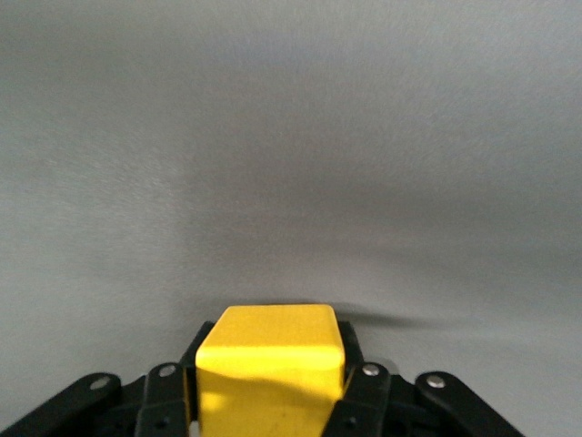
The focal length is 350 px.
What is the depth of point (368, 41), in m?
0.173
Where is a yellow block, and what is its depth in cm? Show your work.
Position in the image: (269, 360)
Opposite edges: (196, 370), (343, 370)
Size in the image = 343 - 196 = 147 px
True size ~ 5.2 cm
Distance = focal length * true size / size in the image = 350 * 5.2 / 147 = 12.4 cm
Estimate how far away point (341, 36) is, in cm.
17.4
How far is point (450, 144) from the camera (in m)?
0.175
